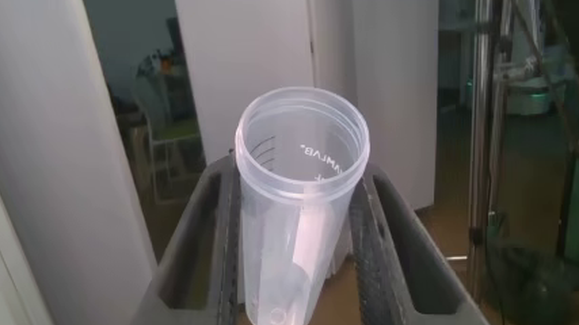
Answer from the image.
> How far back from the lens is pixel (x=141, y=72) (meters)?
3.111 m.
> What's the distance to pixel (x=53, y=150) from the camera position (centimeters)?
89.3 cm.
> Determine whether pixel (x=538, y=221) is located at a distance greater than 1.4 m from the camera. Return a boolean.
True
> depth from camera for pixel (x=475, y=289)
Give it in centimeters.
103.3 cm.
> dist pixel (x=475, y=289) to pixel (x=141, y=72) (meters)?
2.720 m.
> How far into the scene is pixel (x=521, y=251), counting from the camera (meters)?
1.472 m.
